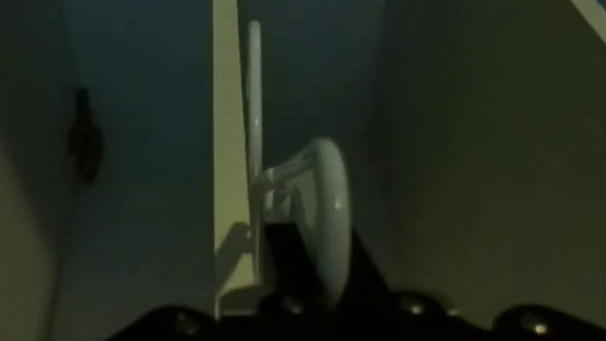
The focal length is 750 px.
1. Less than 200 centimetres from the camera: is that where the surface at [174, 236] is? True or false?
True.
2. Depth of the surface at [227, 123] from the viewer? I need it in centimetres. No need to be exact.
31 centimetres.
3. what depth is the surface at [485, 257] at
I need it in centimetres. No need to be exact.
56 centimetres.
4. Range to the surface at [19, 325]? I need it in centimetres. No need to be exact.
61 centimetres.
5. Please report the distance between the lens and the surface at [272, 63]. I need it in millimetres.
881 millimetres.
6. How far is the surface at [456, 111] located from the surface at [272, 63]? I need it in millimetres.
319 millimetres.
